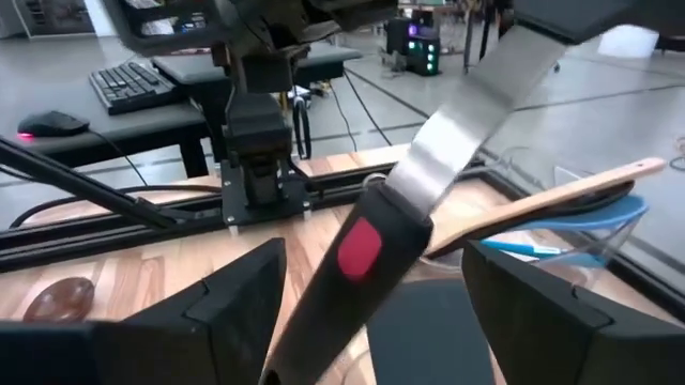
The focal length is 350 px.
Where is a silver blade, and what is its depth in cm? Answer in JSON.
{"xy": [460, 139], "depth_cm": 10.4}
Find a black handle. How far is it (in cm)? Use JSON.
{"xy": [359, 257], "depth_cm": 11.4}
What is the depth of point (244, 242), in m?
0.474
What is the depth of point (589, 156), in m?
2.515
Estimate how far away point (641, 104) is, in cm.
339.5
